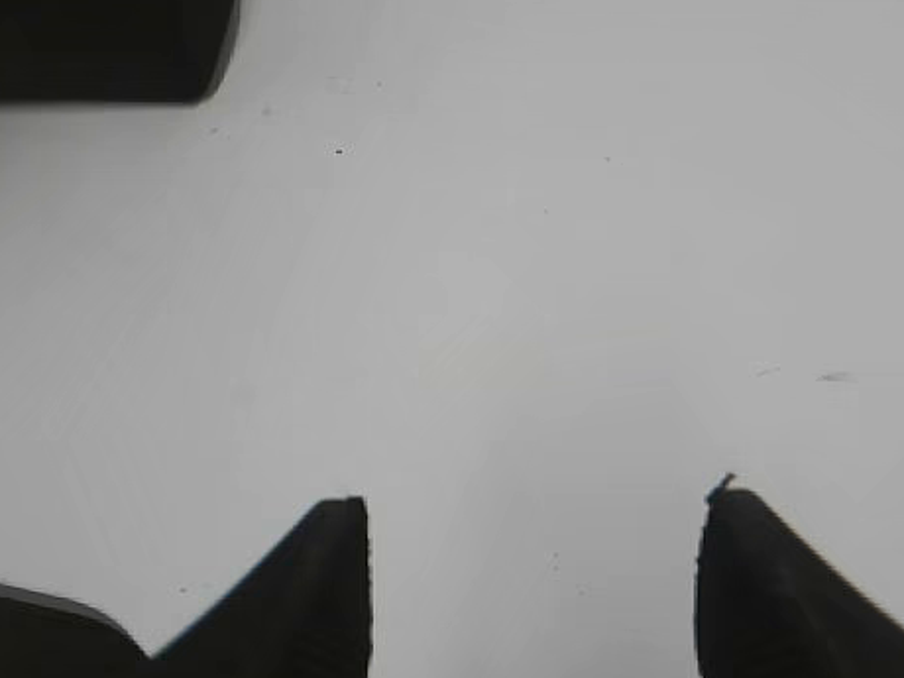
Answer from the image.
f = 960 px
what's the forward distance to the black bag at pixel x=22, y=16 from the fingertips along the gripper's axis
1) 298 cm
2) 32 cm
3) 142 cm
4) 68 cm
2
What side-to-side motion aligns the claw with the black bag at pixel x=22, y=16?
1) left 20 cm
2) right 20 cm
1
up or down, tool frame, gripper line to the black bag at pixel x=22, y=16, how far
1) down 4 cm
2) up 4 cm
2
